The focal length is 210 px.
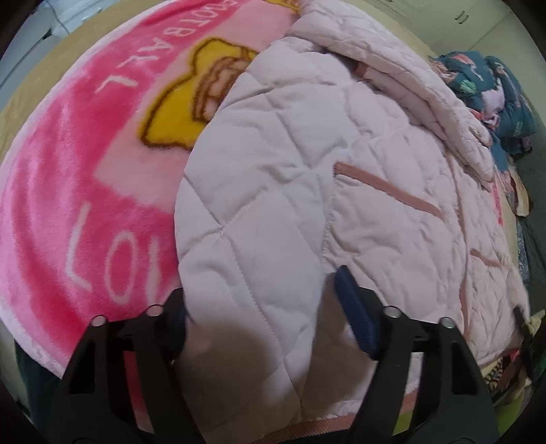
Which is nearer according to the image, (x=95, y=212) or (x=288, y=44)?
(x=95, y=212)

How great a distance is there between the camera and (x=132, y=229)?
0.109 meters

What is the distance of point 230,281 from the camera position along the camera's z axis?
0.280ft

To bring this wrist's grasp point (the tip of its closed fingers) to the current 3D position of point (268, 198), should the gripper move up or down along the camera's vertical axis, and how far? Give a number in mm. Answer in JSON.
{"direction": "up", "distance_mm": 44}

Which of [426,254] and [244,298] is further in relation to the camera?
[426,254]

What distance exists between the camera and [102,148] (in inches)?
4.43

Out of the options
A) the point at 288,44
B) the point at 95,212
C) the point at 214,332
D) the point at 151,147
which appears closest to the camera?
the point at 214,332

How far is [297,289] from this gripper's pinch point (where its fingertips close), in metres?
0.038

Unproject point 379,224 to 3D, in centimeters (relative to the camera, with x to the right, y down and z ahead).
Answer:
(7.2, 0.4, 12.9)

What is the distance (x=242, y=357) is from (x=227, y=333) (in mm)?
13

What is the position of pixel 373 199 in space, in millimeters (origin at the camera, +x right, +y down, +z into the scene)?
(69, -12, 133)

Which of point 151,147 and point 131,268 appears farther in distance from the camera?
point 151,147

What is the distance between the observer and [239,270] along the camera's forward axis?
8.7 cm

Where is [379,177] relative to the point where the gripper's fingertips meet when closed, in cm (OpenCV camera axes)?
(8.2, -6.5, 1.4)

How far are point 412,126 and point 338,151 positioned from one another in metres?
0.169

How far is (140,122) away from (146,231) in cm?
9.0

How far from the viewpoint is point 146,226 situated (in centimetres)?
11.3

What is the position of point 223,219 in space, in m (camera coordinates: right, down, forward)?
(-0.023, 0.001, 0.096)

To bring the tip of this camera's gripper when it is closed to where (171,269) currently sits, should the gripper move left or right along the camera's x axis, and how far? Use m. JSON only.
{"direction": "left", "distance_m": 0.059}

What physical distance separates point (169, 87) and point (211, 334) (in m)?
0.189

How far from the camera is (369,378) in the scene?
8.8 centimetres

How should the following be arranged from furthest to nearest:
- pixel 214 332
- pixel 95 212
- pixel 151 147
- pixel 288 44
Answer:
pixel 288 44 → pixel 151 147 → pixel 95 212 → pixel 214 332

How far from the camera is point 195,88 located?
0.152 meters

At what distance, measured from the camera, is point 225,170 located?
103 mm

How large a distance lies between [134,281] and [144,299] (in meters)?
0.012

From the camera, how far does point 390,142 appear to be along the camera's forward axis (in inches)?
6.68
